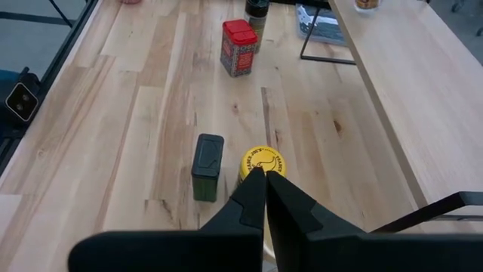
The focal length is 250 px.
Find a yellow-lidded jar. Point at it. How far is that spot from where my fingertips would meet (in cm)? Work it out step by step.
Where the fingertips would meet: pixel (266, 179), depth ≈ 10.9 cm
Yellow-lidded jar: pixel (262, 157), depth ≈ 26.1 cm
Ahead = object depth - fingertip depth = 26.1 - 10.9 = 15.2 cm
Right of the fingertips ≈ 1.0 cm
Down from the fingertips ≈ 0.2 cm
Distance = sqrt(ahead^2 + right^2 + down^2) = sqrt(15.2^2 + 1.0^2 + 0.2^2) = 15.2 cm
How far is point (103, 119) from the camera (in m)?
0.387
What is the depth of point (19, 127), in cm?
35.1
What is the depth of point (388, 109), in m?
0.275
